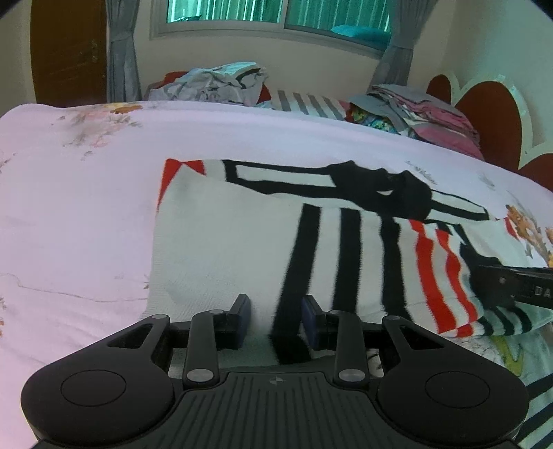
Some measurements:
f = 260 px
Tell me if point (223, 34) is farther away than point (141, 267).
Yes.
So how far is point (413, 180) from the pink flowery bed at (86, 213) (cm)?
Approx. 40.8 cm.
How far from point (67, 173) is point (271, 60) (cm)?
Approx. 162.9 cm.
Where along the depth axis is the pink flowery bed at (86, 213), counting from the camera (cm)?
Approx. 20.6 cm.
